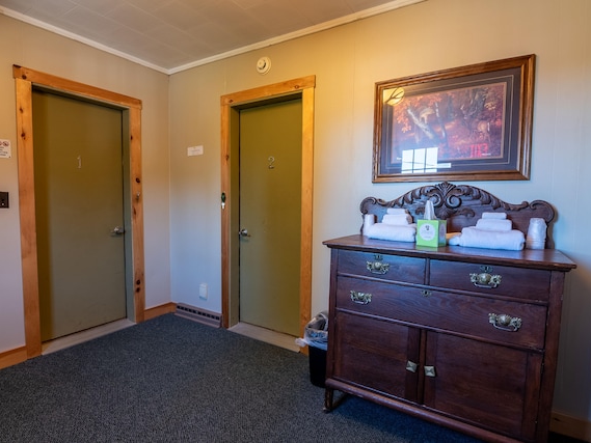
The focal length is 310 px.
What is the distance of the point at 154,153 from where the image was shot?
122 inches

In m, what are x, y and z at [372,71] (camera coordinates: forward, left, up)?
(2.10, -0.52, 1.02)

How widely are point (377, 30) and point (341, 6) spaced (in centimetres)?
28

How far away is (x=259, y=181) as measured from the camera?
2824 mm

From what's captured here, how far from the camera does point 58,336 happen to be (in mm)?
2635

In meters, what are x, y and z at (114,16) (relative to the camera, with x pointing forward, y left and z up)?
(2.20, 1.28, 1.45)

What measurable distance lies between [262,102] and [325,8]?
87 centimetres

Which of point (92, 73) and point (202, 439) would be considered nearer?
point (202, 439)

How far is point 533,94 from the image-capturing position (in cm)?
165

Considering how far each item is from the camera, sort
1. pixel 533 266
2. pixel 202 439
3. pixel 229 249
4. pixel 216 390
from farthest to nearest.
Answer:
pixel 229 249, pixel 216 390, pixel 202 439, pixel 533 266

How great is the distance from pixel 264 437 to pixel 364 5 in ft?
8.59

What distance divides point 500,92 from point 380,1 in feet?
3.10

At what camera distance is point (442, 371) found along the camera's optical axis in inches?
57.3

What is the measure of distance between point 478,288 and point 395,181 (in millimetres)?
883

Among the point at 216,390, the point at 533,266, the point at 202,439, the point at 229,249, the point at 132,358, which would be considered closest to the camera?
the point at 533,266

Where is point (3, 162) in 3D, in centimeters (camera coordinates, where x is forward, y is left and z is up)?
(216, 202, 41)

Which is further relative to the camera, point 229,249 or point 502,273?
point 229,249

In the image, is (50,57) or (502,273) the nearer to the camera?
(502,273)

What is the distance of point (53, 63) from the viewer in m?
2.39

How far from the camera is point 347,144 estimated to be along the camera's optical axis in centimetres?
222

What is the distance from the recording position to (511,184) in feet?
5.63

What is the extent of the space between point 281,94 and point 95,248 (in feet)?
7.06

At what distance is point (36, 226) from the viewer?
2.45 m
